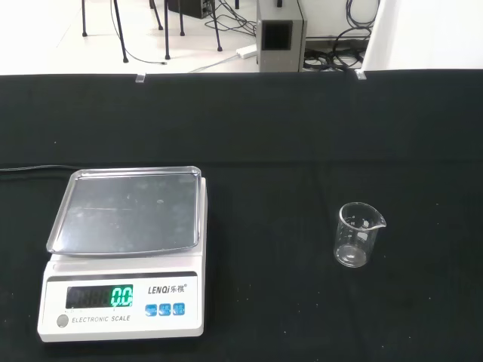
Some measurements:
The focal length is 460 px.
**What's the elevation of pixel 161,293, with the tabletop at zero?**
It's 41 millimetres up.

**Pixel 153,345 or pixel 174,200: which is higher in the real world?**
It's pixel 174,200.

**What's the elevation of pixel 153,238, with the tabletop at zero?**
Its height is 69 millimetres.

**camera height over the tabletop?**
The camera is at 501 millimetres.

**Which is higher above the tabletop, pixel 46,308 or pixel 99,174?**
It's pixel 99,174.

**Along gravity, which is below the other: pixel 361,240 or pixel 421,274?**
Pixel 421,274 is lower.

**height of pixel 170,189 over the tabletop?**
It's 73 millimetres up.

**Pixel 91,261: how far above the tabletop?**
It's 55 millimetres up.

